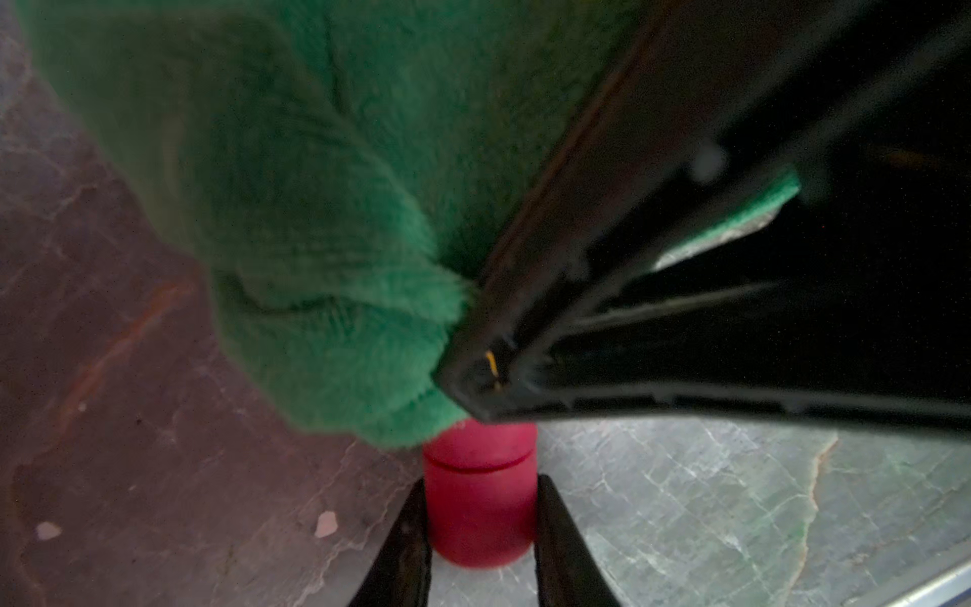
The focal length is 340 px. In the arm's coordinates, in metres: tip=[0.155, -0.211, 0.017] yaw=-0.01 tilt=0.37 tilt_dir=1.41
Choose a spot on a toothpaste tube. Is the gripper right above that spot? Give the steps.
Toothpaste tube: pixel (479, 457)
Spot straight below the gripper: (481, 473)
Gap right in the picture ≈ -0.002 m
Gap up in the picture ≈ 0.020 m
Picture right, in the arm's axes = (cos(yaw), sin(yaw)) = (cos(-0.01), sin(-0.01)) = (1.000, -0.010)
Picture up, in the arm's axes = (-sin(yaw), cos(yaw)) = (0.010, 1.000)
Move = gap right × picture right + gap up × picture up = -0.002 × (1.000, -0.010) + 0.020 × (0.010, 1.000) = (-0.002, 0.020) m
Goal = tip + move = (0.155, -0.211) + (-0.002, 0.020) = (0.153, -0.191) m
Distance to move = √((-0.002)² + 0.020²) = 0.02010 m
Lined up (within 0.02 m)? 0.02010 ≥ 0.02, so no
